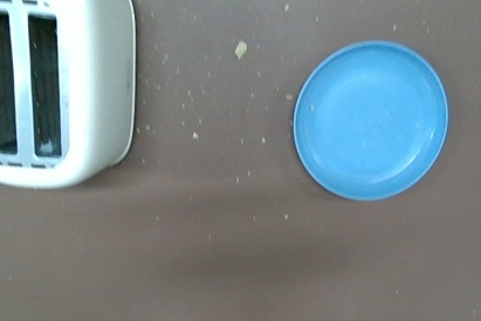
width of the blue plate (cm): 20
